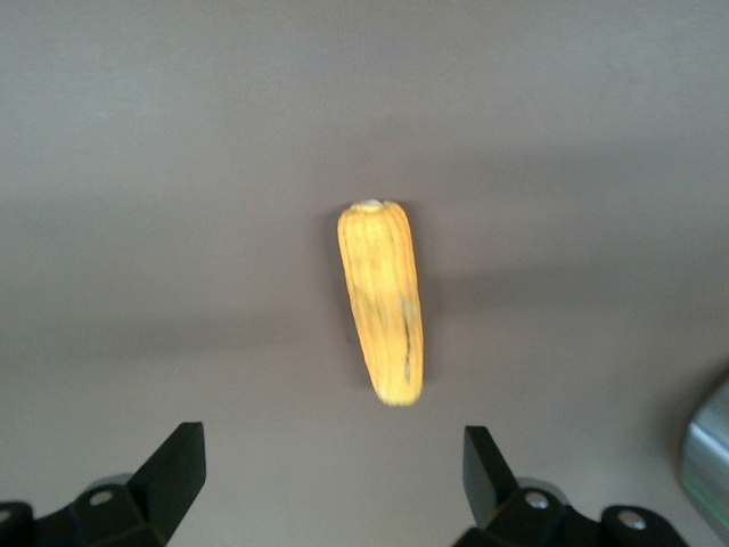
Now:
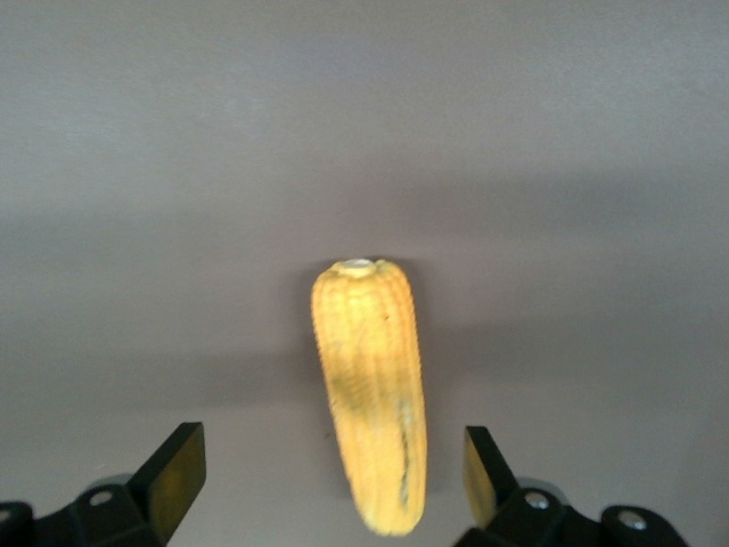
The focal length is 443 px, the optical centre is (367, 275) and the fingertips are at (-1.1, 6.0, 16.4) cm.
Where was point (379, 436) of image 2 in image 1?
[388, 327]
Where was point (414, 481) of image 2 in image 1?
[414, 361]
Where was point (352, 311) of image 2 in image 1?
[368, 235]
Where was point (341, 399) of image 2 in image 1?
[360, 301]
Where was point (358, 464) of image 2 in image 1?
[373, 348]
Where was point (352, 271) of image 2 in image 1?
[366, 208]
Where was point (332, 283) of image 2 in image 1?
[352, 216]
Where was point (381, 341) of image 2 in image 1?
[389, 257]
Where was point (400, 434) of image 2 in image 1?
[404, 326]
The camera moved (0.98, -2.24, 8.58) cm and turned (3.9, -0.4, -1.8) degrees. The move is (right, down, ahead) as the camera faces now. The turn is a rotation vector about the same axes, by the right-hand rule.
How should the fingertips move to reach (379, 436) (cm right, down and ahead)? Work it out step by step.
Same point in image 1: (388, 327)
Lens distortion: small
Without the rotation = (388, 327) rotated by (-3.9, 0.4, 1.8) degrees = (389, 359)
Parallax in y = 359 − 436 = -77 px
Pixels from centre = 359 − 275 = 84 px
Depth = (focal length × move down − pixels from centre × move ahead) ÷ parallax = (443 × (-2.24) − 84 × 8.58) ÷ (-77) = (-992.32 − 720.72) ÷ (-77) = -1713.04 ÷ (-77) = 22.2 cm
Right of the camera = (x − centre x) × depth ÷ focal length = (379 − 367) × 22.2 ÷ 443 = 0.6 cm
Down from the camera = (y − centre y) × depth ÷ focal length = (436 − 275) × 22.2 ÷ 443 = 8.1 cm
Offset = (right, down, depth) − fingertips = (0.6, 8.1, 22.2) − (-1.1, 6.0, 16.4) = (1.7, 2.1, 5.8) cm
Between the fingers? no
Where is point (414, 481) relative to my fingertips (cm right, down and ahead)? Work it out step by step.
Same point in image 1: (414, 361)
Lens distortion: small
Without the rotation = (414, 361) rotated by (-3.9, 0.4, 1.8) degrees = (415, 394)
Parallax in y = 394 − 481 = -87 px
Pixels from centre = 394 − 275 = 119 px
Depth = (focal length × move down − pixels from centre × move ahead) ÷ parallax = (443 × (-2.24) − 119 × 8.58) ÷ (-87) = (-992.32 − 1021.02) ÷ (-87) = -2013.34 ÷ (-87) = 23.1 cm
Right of the camera ≈ 2.5 cm
Down from the camera ≈ 10.9 cm
Offset = (right, down, depth) − fingertips = (2.5, 10.9, 23.1) − (-1.1, 6.0, 16.4) = (3.6, 4.9, 6.7) cm
Between the fingers? no
